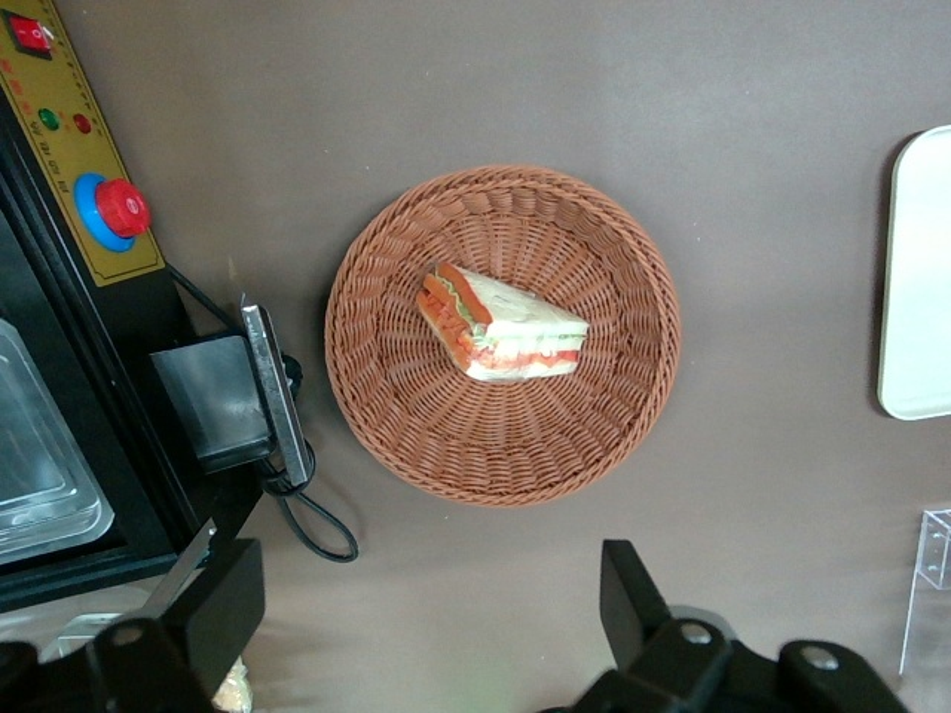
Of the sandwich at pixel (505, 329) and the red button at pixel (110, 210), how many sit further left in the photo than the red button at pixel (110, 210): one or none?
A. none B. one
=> A.
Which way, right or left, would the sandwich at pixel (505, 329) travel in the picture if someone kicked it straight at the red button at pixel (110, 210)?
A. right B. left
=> B.
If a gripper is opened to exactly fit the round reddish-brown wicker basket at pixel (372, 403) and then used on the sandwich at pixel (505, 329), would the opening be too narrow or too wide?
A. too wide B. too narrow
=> A.
